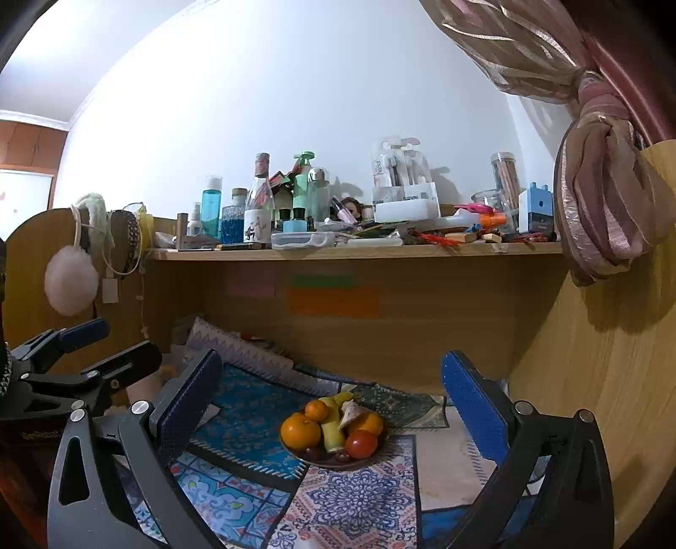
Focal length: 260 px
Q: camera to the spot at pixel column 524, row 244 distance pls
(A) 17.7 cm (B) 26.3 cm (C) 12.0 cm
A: (B) 26.3 cm
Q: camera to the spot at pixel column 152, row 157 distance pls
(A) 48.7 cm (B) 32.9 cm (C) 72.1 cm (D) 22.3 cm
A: (C) 72.1 cm
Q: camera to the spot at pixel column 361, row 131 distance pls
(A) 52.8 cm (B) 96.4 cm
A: (A) 52.8 cm
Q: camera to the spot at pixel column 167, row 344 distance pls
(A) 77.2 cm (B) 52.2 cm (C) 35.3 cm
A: (B) 52.2 cm
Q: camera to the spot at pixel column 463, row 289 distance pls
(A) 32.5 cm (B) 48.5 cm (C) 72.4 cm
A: (B) 48.5 cm
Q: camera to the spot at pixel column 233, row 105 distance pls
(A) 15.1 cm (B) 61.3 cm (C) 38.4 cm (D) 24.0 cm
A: (B) 61.3 cm
